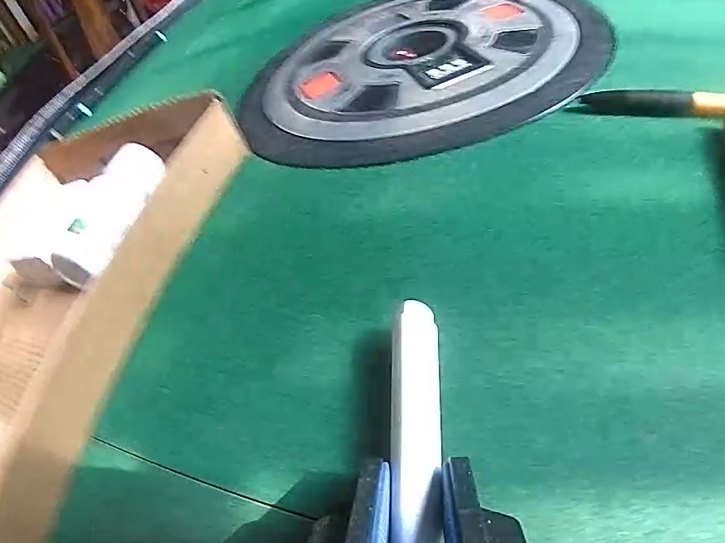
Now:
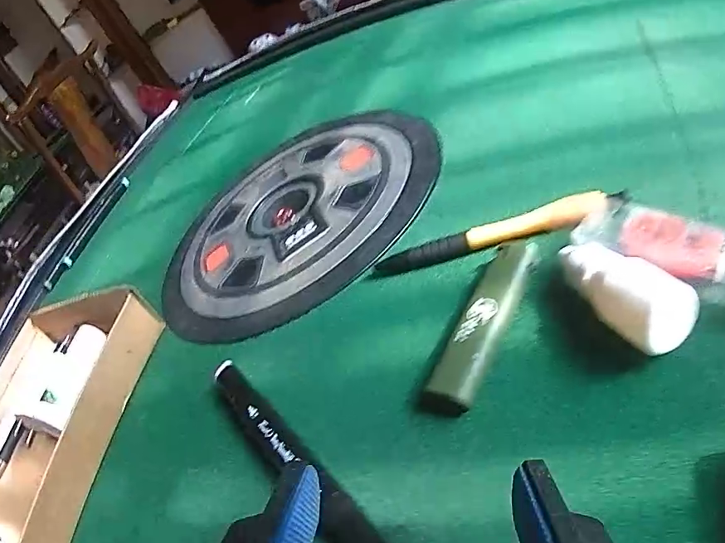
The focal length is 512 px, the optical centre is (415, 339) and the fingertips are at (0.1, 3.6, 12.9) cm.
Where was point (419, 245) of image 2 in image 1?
[634, 90]
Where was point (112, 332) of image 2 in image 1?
[183, 147]
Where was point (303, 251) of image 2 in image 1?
[459, 82]
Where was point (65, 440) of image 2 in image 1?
[106, 278]
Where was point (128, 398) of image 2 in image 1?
[195, 228]
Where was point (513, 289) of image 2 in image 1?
out of view
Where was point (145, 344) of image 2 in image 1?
[223, 165]
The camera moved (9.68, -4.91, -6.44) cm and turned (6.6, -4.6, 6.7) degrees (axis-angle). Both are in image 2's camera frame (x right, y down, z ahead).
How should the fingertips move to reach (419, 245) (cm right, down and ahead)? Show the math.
Same point in image 1: (634, 90)
Lens distortion: too large to triangulate
Depth by eye ≈ 26.4 cm
Right of the camera = (x - centre x) × depth / focal length = (419 - 415) × 26.4 / 512 = 0.2 cm
Down from the camera = (y - centre y) × depth / focal length = (245 - 339) × 26.4 / 512 = -4.8 cm
Offset = (right, down, depth) - fingertips = (0.2, -4.8, 26.4) - (0.1, 3.6, 12.9) = (0.1, -8.4, 13.5) cm
Between the fingers? no
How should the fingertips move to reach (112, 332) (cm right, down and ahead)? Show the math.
Same point in image 1: (183, 147)
Lens distortion: too large to triangulate
Depth by eye ≈ 27.6 cm
Right of the camera ≈ -18.7 cm
Down from the camera ≈ -0.4 cm
Offset = (right, down, depth) - fingertips = (-18.7, -0.4, 27.6) - (0.1, 3.6, 12.9) = (-18.8, -4.0, 14.7) cm
Between the fingers? no
